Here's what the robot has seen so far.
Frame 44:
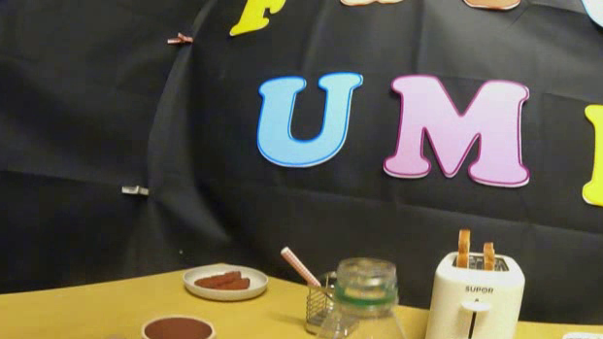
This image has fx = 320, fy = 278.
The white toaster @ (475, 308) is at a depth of 28.5 cm.
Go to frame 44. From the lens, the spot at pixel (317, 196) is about 80.3 cm away.
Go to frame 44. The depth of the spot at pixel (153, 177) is 111.3 cm.
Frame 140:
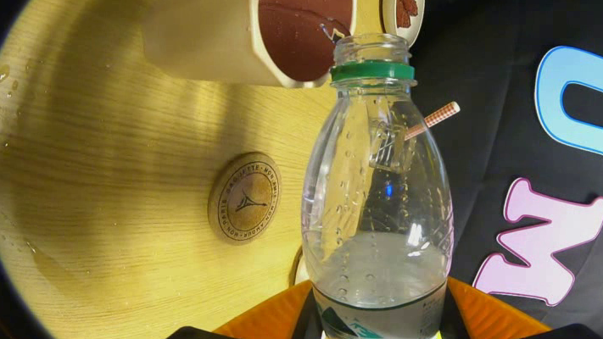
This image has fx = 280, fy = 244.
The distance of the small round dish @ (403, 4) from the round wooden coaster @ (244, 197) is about 47.4 cm.
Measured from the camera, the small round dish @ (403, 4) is 41.1 cm away.
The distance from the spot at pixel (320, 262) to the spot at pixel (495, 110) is 58.9 cm.
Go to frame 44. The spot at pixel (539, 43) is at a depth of 60.7 cm.
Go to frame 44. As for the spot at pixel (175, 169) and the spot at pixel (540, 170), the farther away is the spot at pixel (175, 169).
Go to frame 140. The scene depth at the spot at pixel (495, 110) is 48.2 cm.
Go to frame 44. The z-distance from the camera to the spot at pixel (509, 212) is 57.2 cm.
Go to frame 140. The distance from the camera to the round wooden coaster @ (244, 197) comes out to 26.5 cm.
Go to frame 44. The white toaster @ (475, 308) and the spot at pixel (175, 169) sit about 105.8 cm from each other.
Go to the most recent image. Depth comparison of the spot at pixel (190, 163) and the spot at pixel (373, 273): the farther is the spot at pixel (190, 163).
